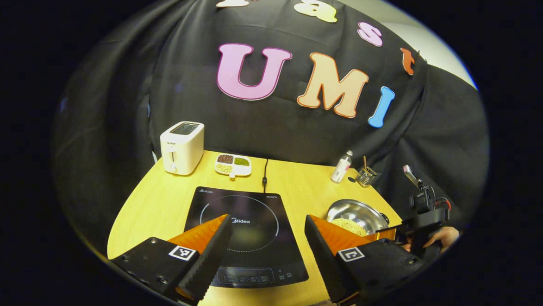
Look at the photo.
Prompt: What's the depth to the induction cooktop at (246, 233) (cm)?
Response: 29.6

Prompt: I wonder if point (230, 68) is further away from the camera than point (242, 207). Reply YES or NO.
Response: YES.

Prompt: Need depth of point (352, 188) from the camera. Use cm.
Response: 65.3

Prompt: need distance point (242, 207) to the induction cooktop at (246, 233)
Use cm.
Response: 9.5

